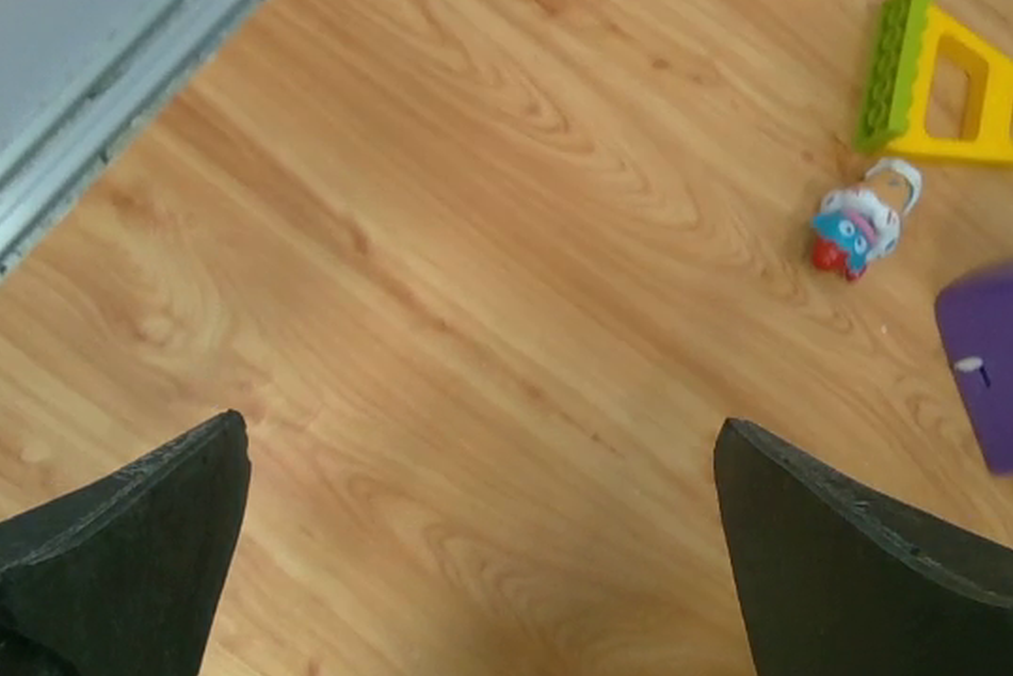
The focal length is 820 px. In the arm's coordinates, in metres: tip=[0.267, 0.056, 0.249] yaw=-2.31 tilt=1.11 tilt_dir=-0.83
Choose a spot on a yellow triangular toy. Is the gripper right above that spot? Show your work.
Yellow triangular toy: at (925, 36)
Spot straight below the gripper: (393, 482)
Gap right in the picture: about 0.288 m
Gap up in the picture: about 0.251 m
Picture right, in the arm's axes = (cos(yaw), sin(yaw)) = (cos(-2.31), sin(-2.31)) = (-0.674, -0.739)
Picture up, in the arm's axes = (-sin(yaw), cos(yaw)) = (0.739, -0.674)
Move = gap right * picture right + gap up * picture up = 0.288 * (-0.674, -0.739) + 0.251 * (0.739, -0.674) = (-0.009, -0.382) m
Goal = tip + move = (0.267, 0.056) + (-0.009, -0.382) = (0.258, -0.326) m
Distance to move = sqrt((-0.009)^2 + (-0.382)^2) = 0.382 m
Lined up (within 0.02 m)? 0.382 >= 0.02, so no
